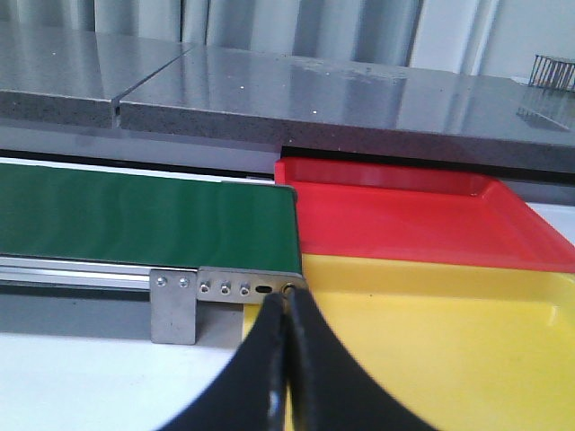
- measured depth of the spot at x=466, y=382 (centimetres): 33.8
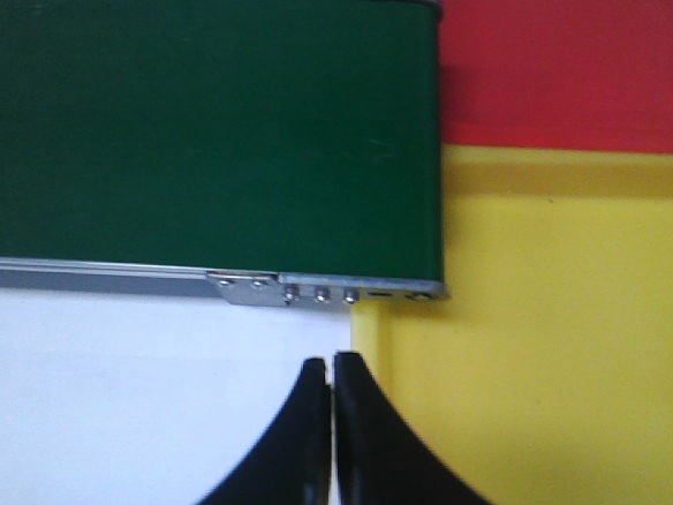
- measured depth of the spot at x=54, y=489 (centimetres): 30.2
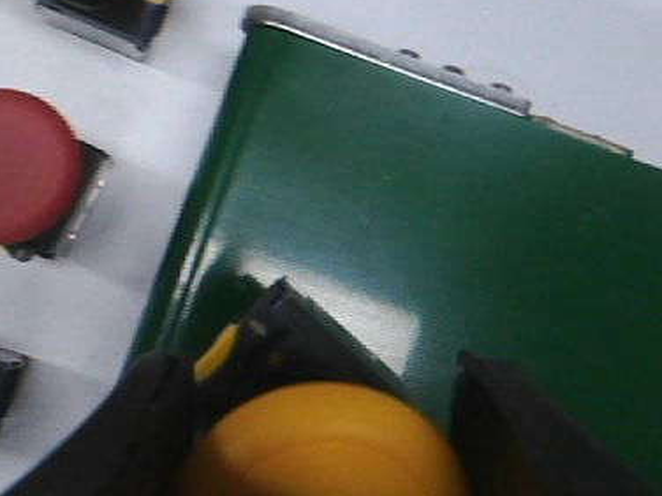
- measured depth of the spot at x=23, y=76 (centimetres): 28.2
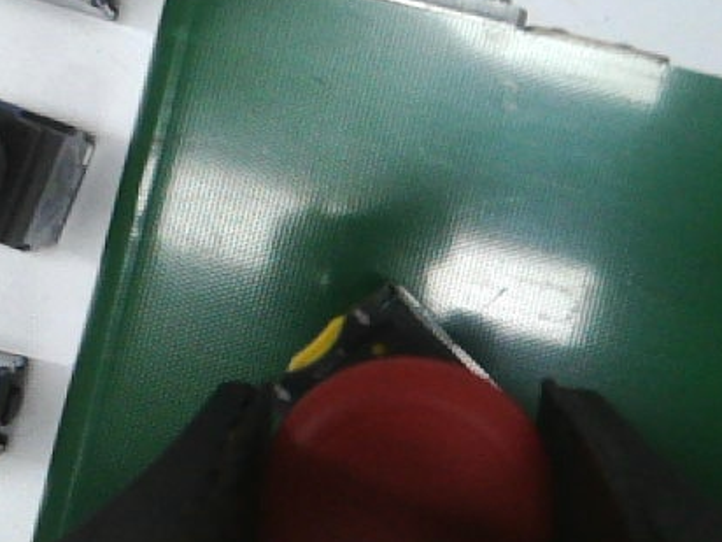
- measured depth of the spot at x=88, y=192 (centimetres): 25.8
